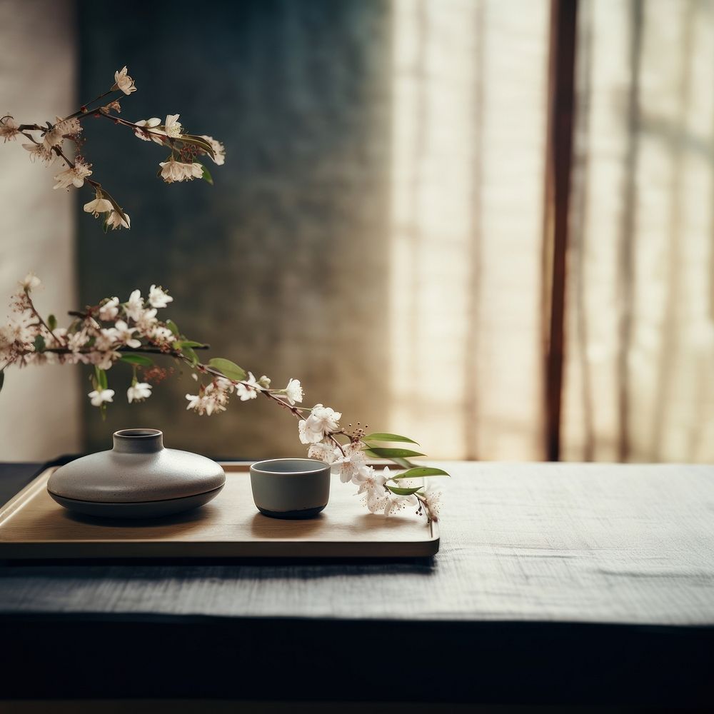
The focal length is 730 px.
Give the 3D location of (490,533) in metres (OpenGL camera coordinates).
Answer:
(0.20, -0.26, -1.08)

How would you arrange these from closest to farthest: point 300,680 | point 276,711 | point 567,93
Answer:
point 300,680
point 276,711
point 567,93

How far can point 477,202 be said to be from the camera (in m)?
2.63

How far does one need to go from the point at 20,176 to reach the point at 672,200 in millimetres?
2193

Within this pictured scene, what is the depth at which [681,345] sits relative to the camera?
8.73ft

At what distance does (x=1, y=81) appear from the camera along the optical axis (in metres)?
2.13

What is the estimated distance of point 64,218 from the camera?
2.53m

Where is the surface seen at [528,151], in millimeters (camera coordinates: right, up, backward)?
(614, 740, -2631)

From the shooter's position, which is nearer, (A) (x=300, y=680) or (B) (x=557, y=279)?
(A) (x=300, y=680)

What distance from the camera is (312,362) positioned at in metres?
2.66

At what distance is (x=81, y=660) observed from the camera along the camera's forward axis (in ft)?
2.64

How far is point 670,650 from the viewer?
0.80m

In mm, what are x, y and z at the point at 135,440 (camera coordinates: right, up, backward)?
(-312, -118, -1029)

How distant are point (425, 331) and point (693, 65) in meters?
1.34

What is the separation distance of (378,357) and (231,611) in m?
1.90

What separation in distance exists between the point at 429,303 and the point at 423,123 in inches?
25.4

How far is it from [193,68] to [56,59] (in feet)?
1.47

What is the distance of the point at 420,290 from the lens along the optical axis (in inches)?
104

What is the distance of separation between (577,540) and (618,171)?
1924mm

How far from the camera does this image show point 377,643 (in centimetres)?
80

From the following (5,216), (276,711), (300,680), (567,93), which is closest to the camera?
(300,680)

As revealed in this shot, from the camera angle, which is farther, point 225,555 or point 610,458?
point 610,458

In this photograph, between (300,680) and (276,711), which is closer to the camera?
(300,680)
